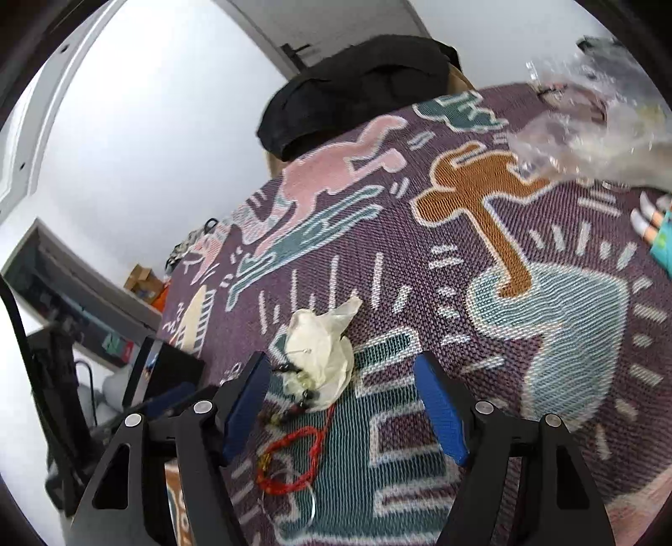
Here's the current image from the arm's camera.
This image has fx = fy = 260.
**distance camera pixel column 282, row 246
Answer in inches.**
About 12.3 in.

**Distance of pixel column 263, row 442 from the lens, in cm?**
About 17.0 cm.

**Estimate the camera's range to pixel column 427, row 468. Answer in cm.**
About 10.8 cm.

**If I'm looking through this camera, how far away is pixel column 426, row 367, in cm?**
About 10.2 cm.

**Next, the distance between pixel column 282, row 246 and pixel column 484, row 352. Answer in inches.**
About 10.1 in.

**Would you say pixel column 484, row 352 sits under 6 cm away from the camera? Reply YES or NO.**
NO.

